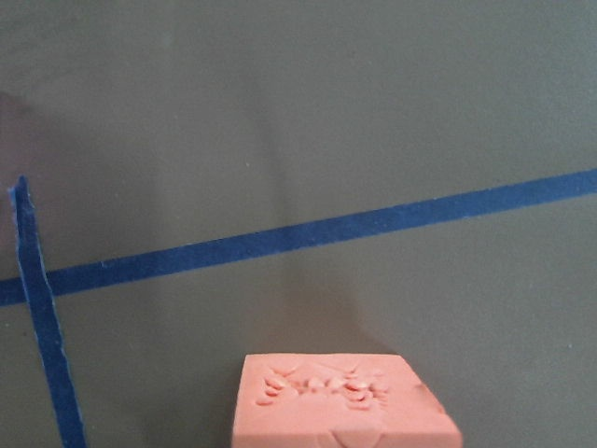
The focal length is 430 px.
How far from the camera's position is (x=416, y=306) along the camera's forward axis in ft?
0.57

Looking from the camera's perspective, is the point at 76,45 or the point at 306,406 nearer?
the point at 306,406

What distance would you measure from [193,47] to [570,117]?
0.495 ft

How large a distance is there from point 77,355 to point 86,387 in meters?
0.01

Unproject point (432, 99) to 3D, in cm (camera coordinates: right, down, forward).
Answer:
(5.2, -4.9, 16.9)

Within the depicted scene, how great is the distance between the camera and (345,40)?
16.6 cm

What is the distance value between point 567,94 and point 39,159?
0.21 m

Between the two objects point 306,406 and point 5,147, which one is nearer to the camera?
point 306,406

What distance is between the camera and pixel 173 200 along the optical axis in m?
0.17

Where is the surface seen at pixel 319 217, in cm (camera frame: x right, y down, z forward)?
(0.8, -0.3, 17.0)

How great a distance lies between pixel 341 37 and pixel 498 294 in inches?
4.70

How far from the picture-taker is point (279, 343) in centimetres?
17.1

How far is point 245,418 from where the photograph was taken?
0.400 feet

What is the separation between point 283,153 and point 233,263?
0.153 feet

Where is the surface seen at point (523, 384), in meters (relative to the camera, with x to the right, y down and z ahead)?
(0.094, 0.066, 0.179)

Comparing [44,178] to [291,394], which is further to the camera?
[44,178]

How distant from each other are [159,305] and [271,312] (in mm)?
43

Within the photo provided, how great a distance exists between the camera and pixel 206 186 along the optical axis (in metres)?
0.17

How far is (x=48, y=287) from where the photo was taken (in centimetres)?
16.4

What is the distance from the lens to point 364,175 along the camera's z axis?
0.556ft

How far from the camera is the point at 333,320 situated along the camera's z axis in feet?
0.56
